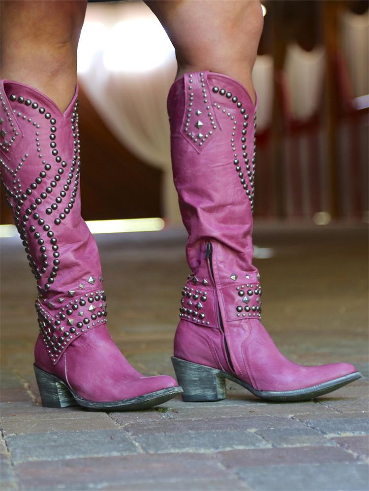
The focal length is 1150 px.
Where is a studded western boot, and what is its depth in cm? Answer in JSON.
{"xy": [227, 253], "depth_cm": 175.3}
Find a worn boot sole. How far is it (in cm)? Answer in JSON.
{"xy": [216, 387], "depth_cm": 175.6}
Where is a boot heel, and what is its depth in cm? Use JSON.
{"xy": [199, 381], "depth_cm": 175.6}
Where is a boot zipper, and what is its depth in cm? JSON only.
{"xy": [221, 319], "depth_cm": 175.2}
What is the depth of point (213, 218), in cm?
174.4
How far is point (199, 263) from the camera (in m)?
1.768
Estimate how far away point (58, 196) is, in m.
1.707
